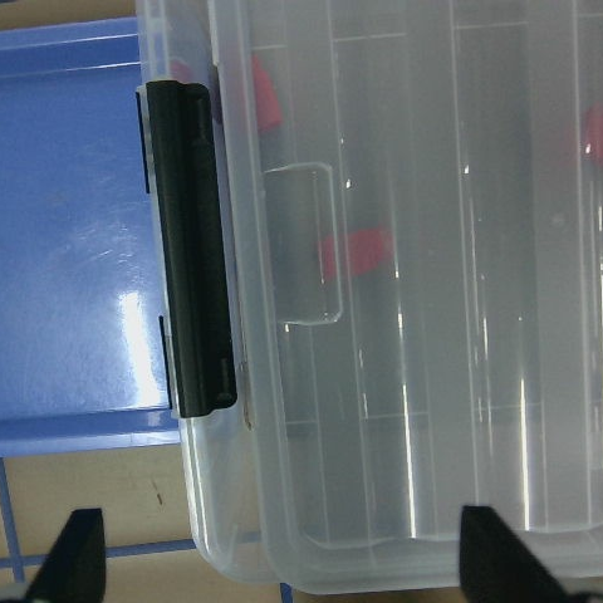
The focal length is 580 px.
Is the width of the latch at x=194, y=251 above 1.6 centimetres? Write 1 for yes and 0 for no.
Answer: 1
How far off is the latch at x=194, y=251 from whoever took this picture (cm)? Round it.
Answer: 31
